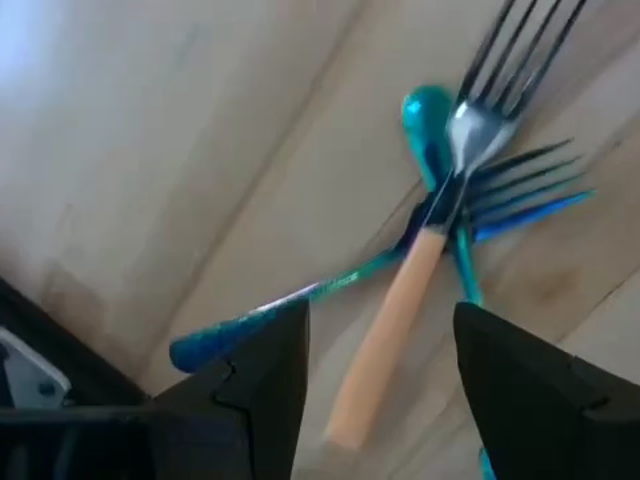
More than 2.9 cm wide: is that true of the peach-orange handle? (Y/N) N
